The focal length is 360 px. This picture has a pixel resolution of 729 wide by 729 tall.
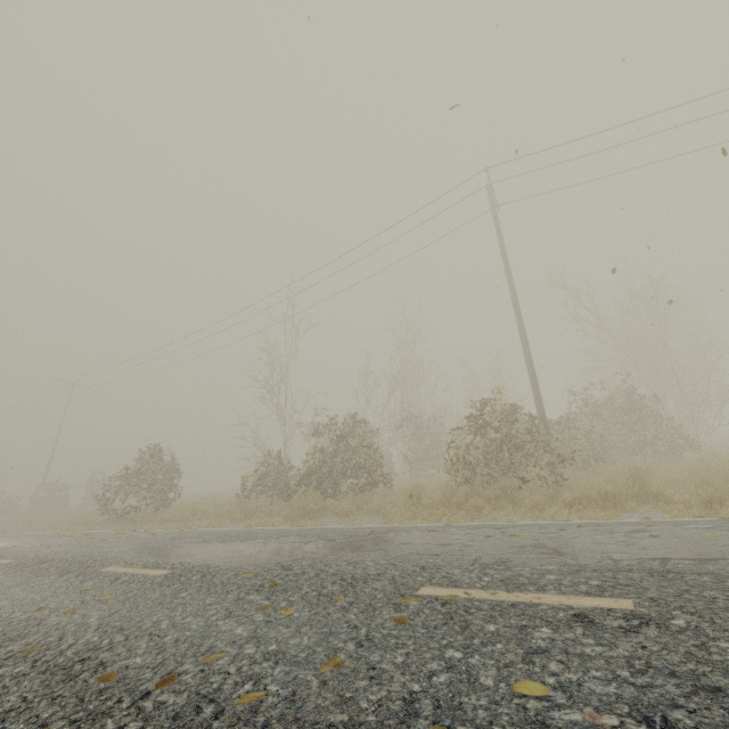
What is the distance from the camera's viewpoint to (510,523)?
5980 millimetres

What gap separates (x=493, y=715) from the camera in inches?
61.1

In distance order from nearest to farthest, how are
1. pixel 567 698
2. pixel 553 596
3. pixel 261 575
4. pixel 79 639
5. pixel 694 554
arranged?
pixel 567 698, pixel 553 596, pixel 79 639, pixel 694 554, pixel 261 575

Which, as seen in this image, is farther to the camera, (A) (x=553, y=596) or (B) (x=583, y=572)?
(B) (x=583, y=572)

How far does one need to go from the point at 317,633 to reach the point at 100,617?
7.47 ft

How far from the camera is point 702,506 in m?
6.18

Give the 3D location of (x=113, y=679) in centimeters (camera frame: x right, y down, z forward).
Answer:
(-152, 191, 221)

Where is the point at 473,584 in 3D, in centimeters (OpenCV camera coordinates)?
(91, 184, 305)

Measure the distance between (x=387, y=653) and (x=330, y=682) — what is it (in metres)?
0.39

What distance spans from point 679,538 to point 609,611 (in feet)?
7.76

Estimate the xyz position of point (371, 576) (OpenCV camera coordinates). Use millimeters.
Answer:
(73, 2083, 3574)

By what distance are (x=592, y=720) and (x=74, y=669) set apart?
3063mm

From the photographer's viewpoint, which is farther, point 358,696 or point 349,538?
point 349,538

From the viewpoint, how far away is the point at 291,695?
1859 mm

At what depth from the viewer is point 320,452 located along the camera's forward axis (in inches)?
526

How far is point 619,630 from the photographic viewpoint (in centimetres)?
209

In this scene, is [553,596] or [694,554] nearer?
[553,596]

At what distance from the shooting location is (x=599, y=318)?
20391mm

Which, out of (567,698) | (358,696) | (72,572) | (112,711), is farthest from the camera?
(72,572)

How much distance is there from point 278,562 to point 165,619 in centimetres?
167

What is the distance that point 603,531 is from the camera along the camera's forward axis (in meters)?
4.58

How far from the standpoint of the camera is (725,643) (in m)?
1.86

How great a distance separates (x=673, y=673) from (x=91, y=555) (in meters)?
8.46
